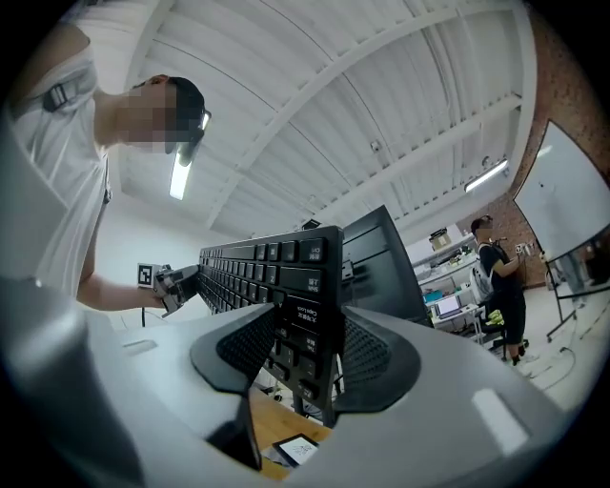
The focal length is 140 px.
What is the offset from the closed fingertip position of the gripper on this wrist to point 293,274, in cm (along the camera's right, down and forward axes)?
(-0.2, -2.6, 0.2)

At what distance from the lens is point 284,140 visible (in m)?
1.472

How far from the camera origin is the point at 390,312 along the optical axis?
19.78 inches

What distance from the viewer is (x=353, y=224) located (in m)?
0.818

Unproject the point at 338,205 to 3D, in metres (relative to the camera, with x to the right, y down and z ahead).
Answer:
(0.556, -0.575, 2.315)

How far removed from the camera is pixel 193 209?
6.829ft

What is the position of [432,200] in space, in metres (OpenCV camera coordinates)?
(2.694, -0.836, 2.409)

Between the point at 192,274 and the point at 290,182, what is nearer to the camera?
the point at 192,274

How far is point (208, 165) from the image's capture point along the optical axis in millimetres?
1529

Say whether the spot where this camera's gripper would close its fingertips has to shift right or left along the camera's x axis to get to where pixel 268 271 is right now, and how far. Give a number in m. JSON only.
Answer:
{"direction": "left", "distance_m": 0.026}

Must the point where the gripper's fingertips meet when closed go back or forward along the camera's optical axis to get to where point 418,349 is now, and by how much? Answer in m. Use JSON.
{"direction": "back", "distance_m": 0.063}

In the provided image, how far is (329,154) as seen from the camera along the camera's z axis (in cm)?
167.1

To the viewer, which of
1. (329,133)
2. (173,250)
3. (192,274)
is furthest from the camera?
(173,250)

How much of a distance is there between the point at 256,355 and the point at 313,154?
196.4 centimetres

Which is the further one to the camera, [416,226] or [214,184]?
[416,226]

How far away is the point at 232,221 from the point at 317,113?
2.236 meters

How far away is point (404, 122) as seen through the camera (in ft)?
4.105

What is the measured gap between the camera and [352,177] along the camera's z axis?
199.1cm

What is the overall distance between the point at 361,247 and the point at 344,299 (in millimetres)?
283

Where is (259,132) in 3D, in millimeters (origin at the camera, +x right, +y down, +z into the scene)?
(-501, -1187, 1322)

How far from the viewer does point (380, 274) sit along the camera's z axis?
595 mm

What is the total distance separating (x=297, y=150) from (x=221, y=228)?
2031 millimetres

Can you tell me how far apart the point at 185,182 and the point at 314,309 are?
6.193 ft

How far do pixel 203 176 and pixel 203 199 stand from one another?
1.479 feet

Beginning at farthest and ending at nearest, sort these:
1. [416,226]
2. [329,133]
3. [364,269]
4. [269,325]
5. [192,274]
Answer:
[416,226], [329,133], [364,269], [192,274], [269,325]

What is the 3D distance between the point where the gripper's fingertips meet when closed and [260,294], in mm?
39
